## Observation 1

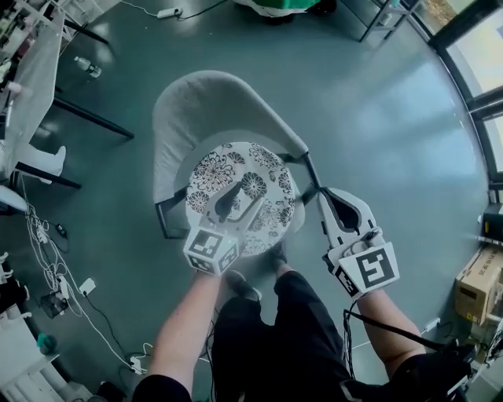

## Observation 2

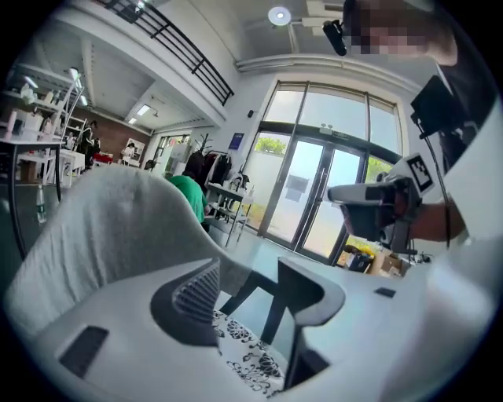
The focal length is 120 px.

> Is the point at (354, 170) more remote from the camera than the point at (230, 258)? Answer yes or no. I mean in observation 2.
Yes.
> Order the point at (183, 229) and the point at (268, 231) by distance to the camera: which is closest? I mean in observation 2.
The point at (183, 229) and the point at (268, 231) differ in depth, and the closer of them is the point at (183, 229).
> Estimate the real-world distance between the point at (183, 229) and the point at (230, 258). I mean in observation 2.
The point at (183, 229) and the point at (230, 258) are 0.5 feet apart.
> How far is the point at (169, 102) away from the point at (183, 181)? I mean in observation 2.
The actual distance between the point at (169, 102) and the point at (183, 181) is close to 10.9 feet.
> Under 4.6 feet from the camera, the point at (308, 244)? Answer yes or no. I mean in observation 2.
No.
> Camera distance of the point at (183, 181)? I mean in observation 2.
In camera coordinates, the point at (183, 181) has a depth of 4.0 feet.
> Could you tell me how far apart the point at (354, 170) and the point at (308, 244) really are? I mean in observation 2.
A string stretched from the point at (354, 170) to the point at (308, 244) would measure 6.0 feet.
